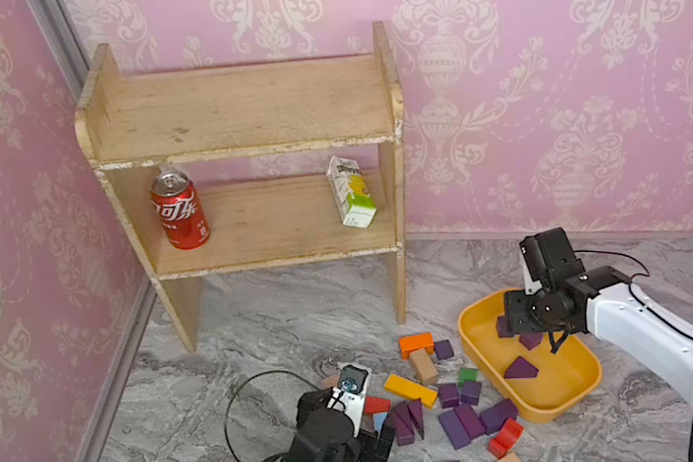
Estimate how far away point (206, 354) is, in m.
1.05
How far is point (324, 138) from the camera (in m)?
0.75
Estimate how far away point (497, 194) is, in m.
1.18
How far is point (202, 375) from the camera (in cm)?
102.0
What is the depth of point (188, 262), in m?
0.91
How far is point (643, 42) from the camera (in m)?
0.93
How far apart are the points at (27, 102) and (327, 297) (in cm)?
57.0
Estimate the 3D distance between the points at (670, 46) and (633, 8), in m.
0.10
